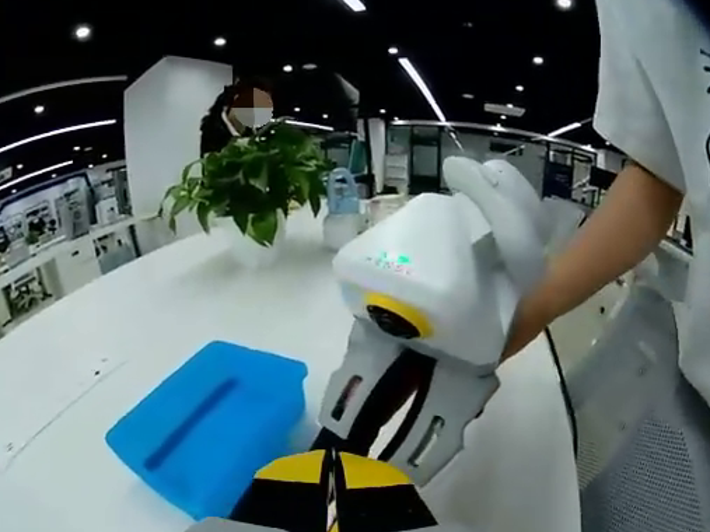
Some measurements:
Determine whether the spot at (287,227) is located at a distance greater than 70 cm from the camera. Yes
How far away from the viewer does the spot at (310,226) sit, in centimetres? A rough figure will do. 103 cm
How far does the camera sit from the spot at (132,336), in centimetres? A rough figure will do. 39 cm
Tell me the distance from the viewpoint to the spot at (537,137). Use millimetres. 4672 mm
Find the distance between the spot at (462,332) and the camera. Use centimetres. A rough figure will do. 10 cm
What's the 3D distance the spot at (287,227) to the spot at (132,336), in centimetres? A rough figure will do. 71 cm
